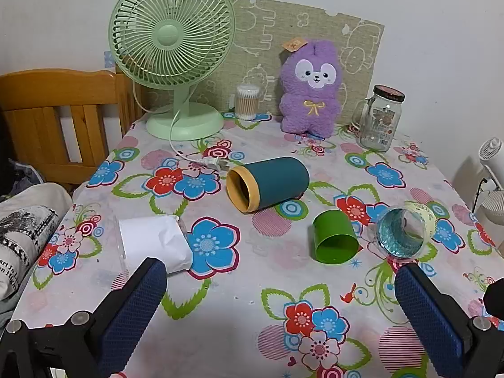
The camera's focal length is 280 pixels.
Would the green cup survive a crop that discards the left half of the image?
1: no
2: yes
-> 2
From the middle of the image, which direction, left or right, should a sideways sweep go so that it reaches the border having never met the green cup?
1: left
2: right
-> 1
If a push sent the green desk fan sliding toward the purple plush, which direction would it head from the camera's viewpoint, right or left?
1: right
2: left
-> 1
Would a robot that believes the green desk fan is further left than the purple plush in this view be mistaken?
1: no
2: yes
-> 1
Sorting items by how far they are from the camera, closest first, does the purple plush come after the green desk fan?
1: yes
2: no
-> 1
